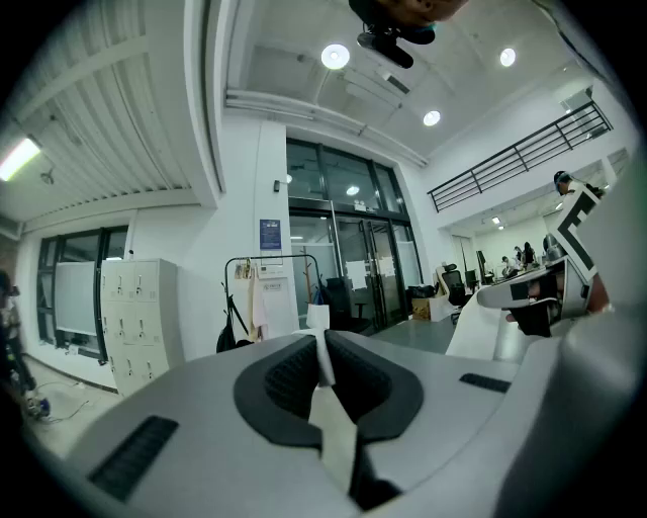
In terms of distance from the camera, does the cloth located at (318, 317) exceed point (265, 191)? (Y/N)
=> N.
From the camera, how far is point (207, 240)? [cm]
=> 178.8 cm.
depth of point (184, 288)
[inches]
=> 60.9 in.
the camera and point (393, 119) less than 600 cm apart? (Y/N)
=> Y.
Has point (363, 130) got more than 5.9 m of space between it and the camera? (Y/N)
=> N.
